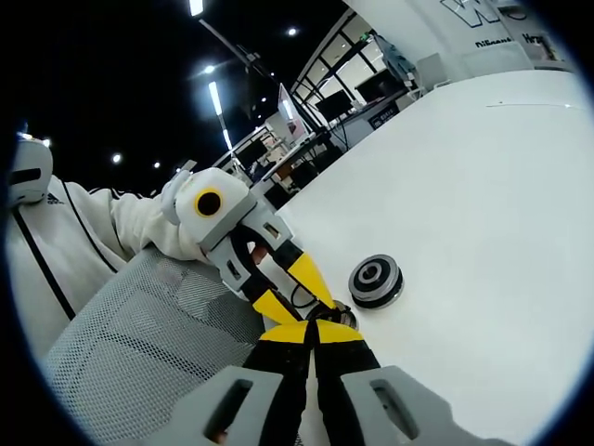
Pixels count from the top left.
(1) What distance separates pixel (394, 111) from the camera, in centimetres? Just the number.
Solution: 178.3
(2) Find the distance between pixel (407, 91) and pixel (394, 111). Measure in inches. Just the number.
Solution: 13.8
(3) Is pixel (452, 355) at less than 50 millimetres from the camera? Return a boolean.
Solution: false
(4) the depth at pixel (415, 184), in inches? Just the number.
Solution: 8.8
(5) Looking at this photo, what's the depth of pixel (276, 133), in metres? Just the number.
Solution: 4.280
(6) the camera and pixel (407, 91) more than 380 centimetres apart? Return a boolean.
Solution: false
